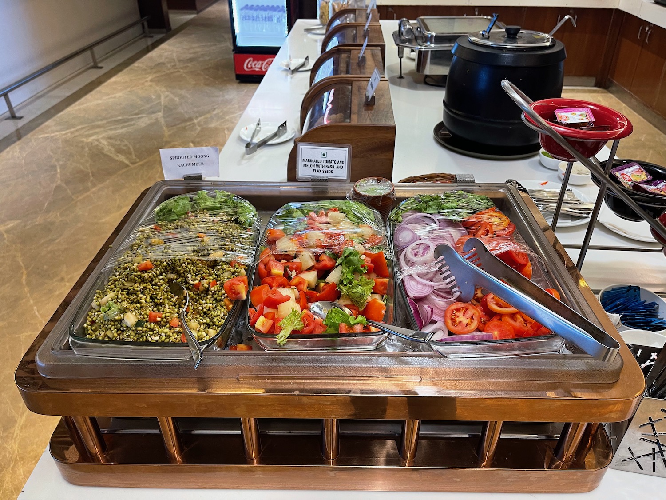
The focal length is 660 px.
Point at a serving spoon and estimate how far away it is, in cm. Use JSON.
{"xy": [384, 327], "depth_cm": 72.3}
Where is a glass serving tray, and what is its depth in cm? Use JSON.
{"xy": [335, 361], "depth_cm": 70.6}
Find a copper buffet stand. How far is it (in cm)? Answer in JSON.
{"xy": [327, 422], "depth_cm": 72.6}
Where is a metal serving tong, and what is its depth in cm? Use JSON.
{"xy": [519, 299], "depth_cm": 70.7}
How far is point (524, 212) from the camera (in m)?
0.948
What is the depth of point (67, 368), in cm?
70.3
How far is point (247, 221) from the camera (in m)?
0.958
